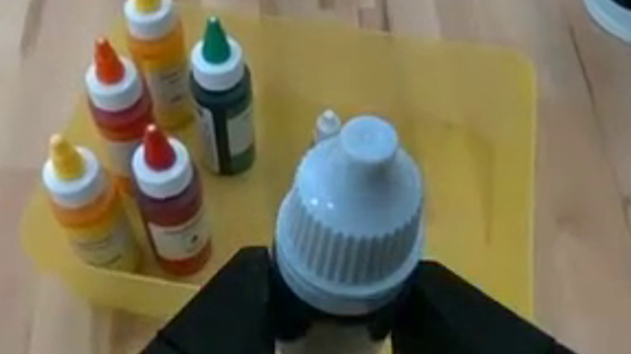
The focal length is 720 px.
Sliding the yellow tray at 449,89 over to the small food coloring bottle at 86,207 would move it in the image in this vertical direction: down.
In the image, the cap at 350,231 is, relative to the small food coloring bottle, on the right.
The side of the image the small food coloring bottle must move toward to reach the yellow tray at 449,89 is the right.
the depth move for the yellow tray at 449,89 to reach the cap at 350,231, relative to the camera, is closer
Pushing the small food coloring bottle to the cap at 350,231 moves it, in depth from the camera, closer
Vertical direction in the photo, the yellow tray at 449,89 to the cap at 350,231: down.
